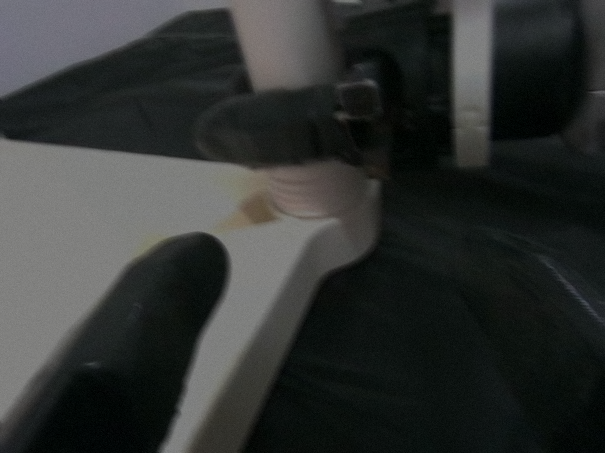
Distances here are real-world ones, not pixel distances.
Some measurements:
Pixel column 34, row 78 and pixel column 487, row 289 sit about 56cm from each other.
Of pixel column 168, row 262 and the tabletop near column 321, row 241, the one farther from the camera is the tabletop near column 321, row 241.
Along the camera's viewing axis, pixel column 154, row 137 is 35cm out.
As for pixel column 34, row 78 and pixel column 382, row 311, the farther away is pixel column 34, row 78.
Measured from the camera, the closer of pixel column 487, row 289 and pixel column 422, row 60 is pixel column 487, row 289.
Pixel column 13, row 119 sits 45cm from the camera.
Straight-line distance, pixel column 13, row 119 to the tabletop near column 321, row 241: 47cm.
